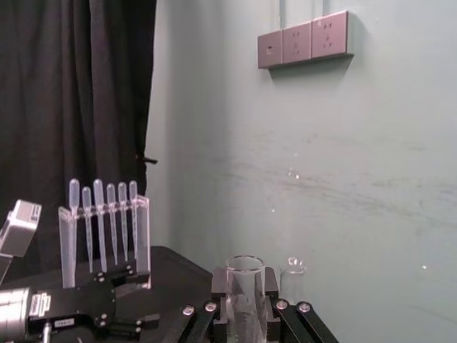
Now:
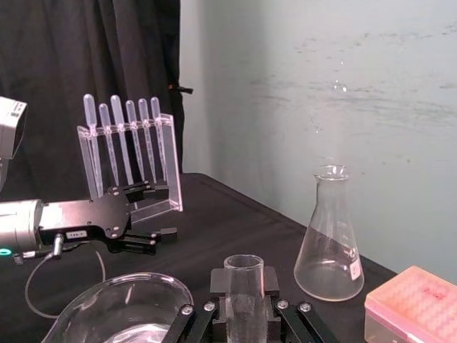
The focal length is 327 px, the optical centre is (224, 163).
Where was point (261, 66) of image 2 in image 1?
[224, 147]
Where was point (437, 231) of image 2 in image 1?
[377, 307]
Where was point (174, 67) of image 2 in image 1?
[141, 140]
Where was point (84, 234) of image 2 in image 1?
[72, 322]
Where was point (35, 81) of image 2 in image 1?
[0, 145]
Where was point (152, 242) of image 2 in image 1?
[138, 329]
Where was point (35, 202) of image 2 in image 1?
[27, 291]
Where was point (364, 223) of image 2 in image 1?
[315, 298]
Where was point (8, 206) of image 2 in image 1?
[0, 296]
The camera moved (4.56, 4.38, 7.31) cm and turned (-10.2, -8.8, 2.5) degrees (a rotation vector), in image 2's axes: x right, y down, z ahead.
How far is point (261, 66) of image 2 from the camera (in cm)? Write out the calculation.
Same point in image 1: (224, 147)
Lens distortion: small
Corrected for the turn = (224, 147) rotated by (10.2, 8.8, -2.5) degrees = (273, 86)
Parallax in y = 86 − 66 = 20 px
Pixels from centre = 86 − 163 = -77 px
Depth = (focal length × move down − pixels from centre × move ahead) ÷ parallax = (327 × 4.38 − (-77) × 7.31) ÷ 20 = (1432.26 − (-562.87)) ÷ 20 = 1995.13 ÷ 20 = 99.8 cm
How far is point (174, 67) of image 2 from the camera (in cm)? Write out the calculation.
Same point in image 1: (141, 140)
Lens distortion: small
Corrected for the turn = (141, 140) rotated by (10.2, 8.8, -2.5) degrees = (189, 84)
Parallax in y = 84 − 67 = 17 px
Pixels from centre = 84 − 163 = -79 px
Depth = (focal length × move down − pixels from centre × move ahead) ÷ parallax = (327 × 4.38 − (-79) × 7.31) ÷ 17 = (1432.26 − (-577.49)) ÷ 17 = 2009.75 ÷ 17 = 118.2 cm
